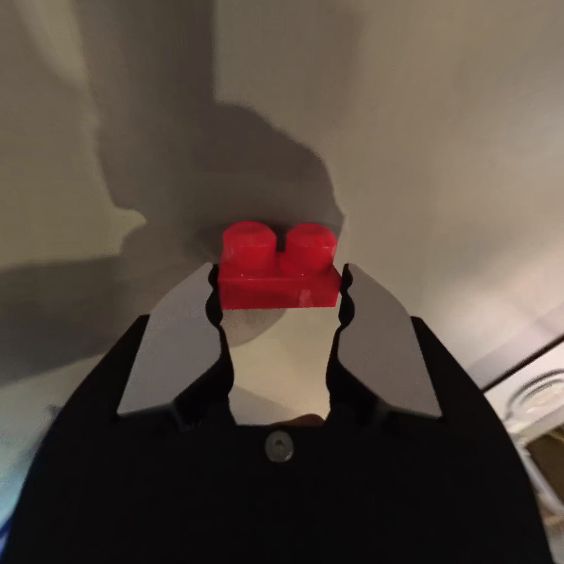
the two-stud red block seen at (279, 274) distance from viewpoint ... 11.9 cm.
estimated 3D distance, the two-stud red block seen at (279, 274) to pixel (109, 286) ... 10.7 cm.
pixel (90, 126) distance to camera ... 10.5 cm.
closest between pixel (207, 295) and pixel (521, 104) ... Pixel (207, 295).
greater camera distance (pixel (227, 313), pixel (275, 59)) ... Pixel (227, 313).
